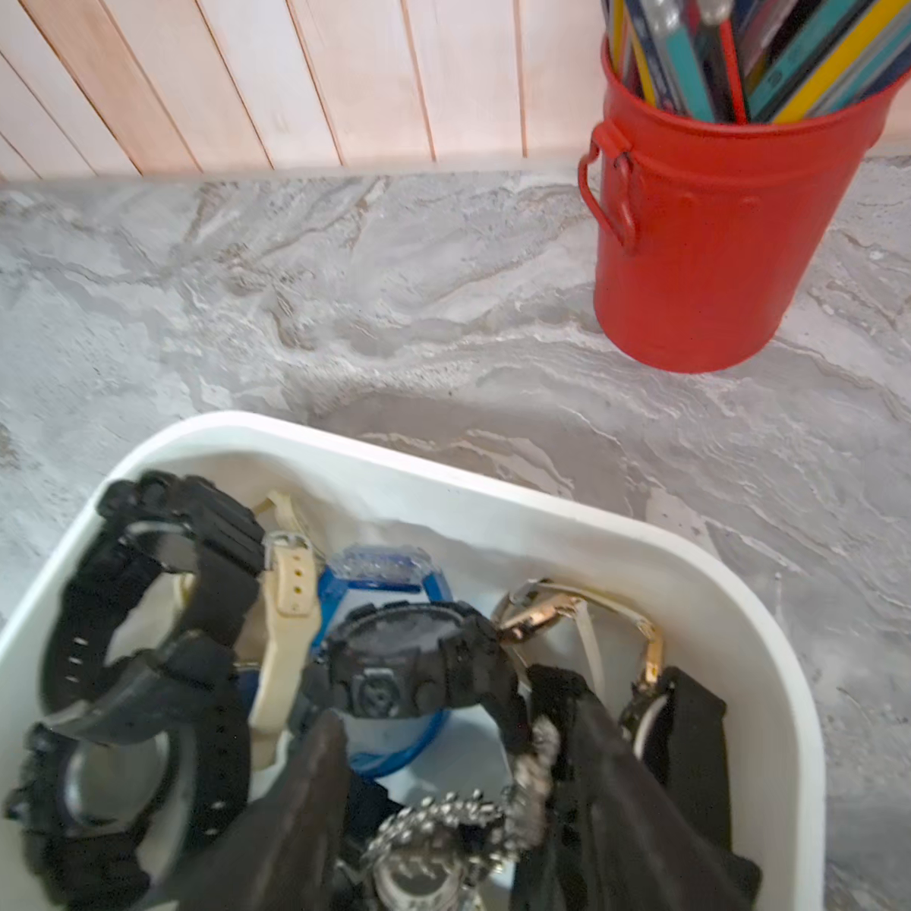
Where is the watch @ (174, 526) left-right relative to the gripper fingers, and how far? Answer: Left by 4 in.
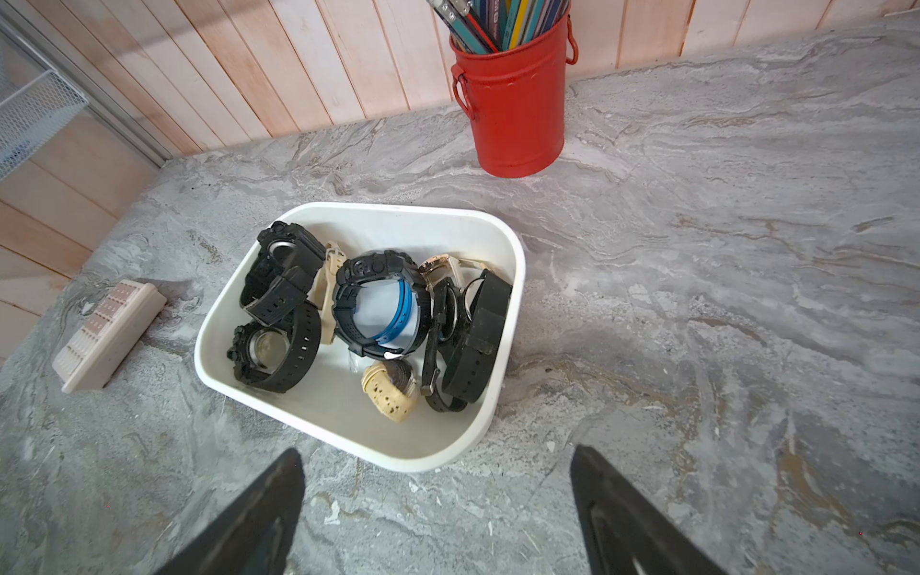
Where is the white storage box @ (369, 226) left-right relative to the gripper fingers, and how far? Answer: Left by 3 in.
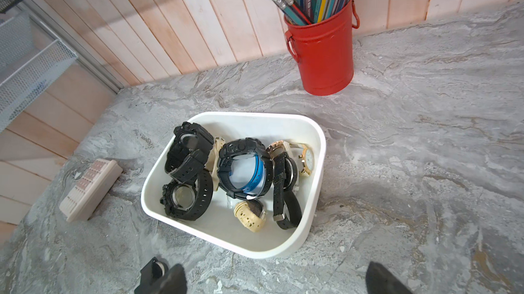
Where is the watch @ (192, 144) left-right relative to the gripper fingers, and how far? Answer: Left by 5 in.
